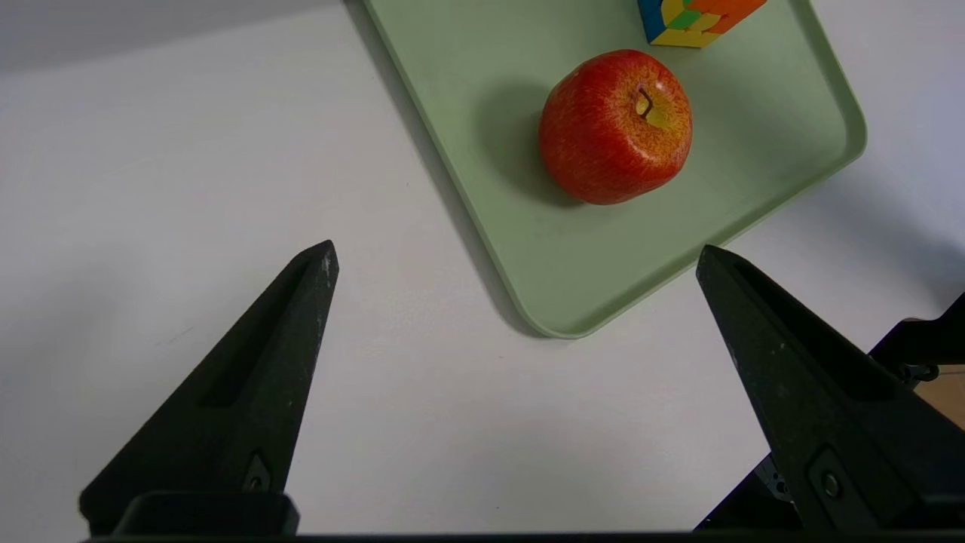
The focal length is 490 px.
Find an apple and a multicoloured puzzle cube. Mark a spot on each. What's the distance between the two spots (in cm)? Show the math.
Apple: pixel (614, 121), depth ~ 23.2 cm
Multicoloured puzzle cube: pixel (684, 23), depth ~ 32.6 cm
Difference across the image ~ 12.2 cm
Depth difference = 32.6 - 23.2 = 9.4 cm
Distance = sqrt(difference across the image**2 + depth difference**2) = sqrt(12.2**2 + 9.4**2) = 15.4 cm
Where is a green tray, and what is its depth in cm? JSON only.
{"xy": [484, 53], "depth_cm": 29.2}
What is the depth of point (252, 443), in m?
0.074
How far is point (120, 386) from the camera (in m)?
0.199
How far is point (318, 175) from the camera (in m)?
0.245
